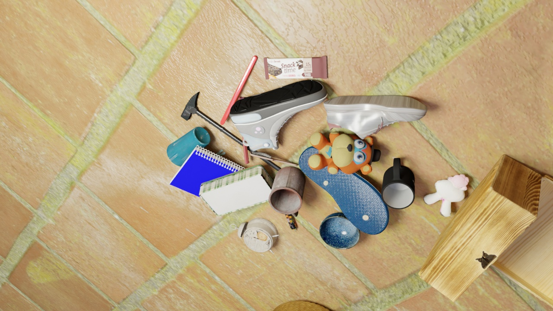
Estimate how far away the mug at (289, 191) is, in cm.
109.0
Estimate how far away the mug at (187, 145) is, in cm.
113.1
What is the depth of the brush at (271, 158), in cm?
108.7
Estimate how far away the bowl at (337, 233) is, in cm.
112.2
